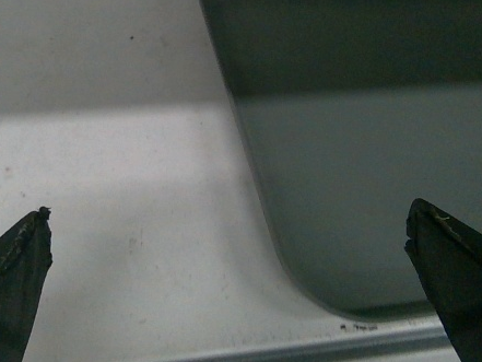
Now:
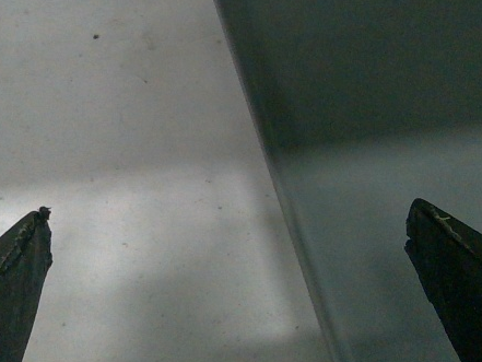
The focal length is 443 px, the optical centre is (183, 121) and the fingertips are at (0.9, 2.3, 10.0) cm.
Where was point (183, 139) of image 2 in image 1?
[182, 90]
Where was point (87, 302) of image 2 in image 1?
[125, 160]
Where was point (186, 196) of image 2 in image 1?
[182, 117]
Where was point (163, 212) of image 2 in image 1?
[169, 123]
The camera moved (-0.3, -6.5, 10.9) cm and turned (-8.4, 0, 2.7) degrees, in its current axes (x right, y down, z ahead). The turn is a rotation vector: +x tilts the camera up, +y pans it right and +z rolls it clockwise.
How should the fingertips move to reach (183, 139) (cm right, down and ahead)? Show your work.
Match in image 1: (182, 90)
Lens distortion: small
With the camera's turn undone = (182, 90) rotated by (8.4, 0, -2.7) degrees = (179, 24)
Parallax in y = 24 - 139 = -115 px
Pixels from centre = 24 - 121 = -97 px
Depth = (focal length * move down - pixels from centre * move ahead) / parallax = (443 * (-6.5) - (-97) * 10.9) / (-115) = (-2879.5 - (-1057.3)) / (-115) = -1822.2 / (-115) = 15.8 cm
Right of the camera = (x - centre x) * depth / focal length = (183 - 183) * 15.8 / 443 = 0.0 cm
Down from the camera = (y - centre y) * depth / focal length = (139 - 121) * 15.8 / 443 = 0.6 cm
Offset = (right, down, depth) - fingertips = (0.0, 0.6, 15.8) - (0.9, 2.3, 10.0) = (-0.9, -1.7, 5.8) cm
Between the fingers? no
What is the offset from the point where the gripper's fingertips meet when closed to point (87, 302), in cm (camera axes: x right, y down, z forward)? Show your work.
Match in image 1: (125, 160)
Lens distortion: small
With the camera's turn undone = (125, 160) rotated by (8.4, 0, -2.7) degrees = (126, 98)
Parallax in y = 98 - 302 = -204 px
Pixels from centre = 98 - 121 = -23 px
Depth = (focal length * move down - pixels from centre * move ahead) / parallax = (443 * (-6.5) - (-23) * 10.9) / (-204) = (-2879.5 - (-250.7)) / (-204) = -2628.8 / (-204) = 12.9 cm
Right of the camera = (x - centre x) * depth / focal length = (87 - 183) * 12.9 / 443 = -2.8 cm
Down from the camera = (y - centre y) * depth / focal length = (302 - 121) * 12.9 / 443 = 5.3 cm
Offset = (right, down, depth) - fingertips = (-2.8, 5.3, 12.9) - (0.9, 2.3, 10.0) = (-3.7, 3.0, 2.9) cm
Between the fingers? no
